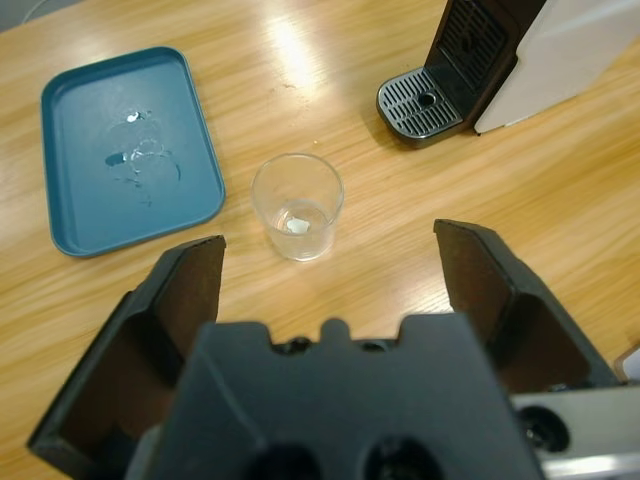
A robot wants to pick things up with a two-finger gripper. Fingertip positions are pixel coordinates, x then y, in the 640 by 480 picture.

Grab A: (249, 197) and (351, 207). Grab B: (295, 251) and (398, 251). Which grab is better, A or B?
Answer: A

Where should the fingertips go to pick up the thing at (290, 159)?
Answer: [[246, 212], [350, 202]]

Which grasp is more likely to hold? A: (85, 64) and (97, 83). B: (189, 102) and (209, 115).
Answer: A

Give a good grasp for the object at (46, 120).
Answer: [[40, 172], [64, 164]]

